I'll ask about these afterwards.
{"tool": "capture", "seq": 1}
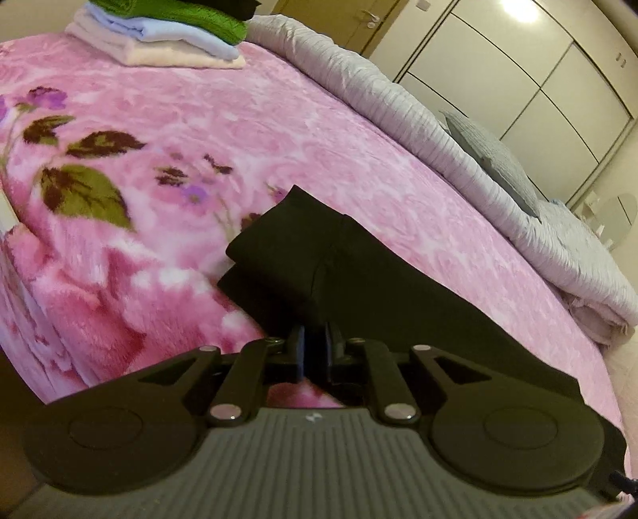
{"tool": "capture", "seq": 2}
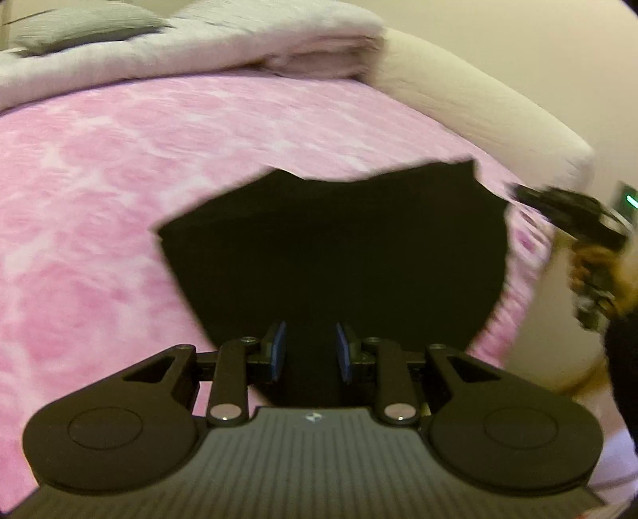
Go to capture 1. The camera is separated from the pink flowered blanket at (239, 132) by 30.7 centimetres.
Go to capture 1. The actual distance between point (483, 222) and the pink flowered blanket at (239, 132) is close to 66.9 centimetres.
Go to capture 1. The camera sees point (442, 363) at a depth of 8.2 centimetres.
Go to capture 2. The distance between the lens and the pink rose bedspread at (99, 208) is 23.6 centimetres.
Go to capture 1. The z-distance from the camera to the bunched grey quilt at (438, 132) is 72.6 centimetres.
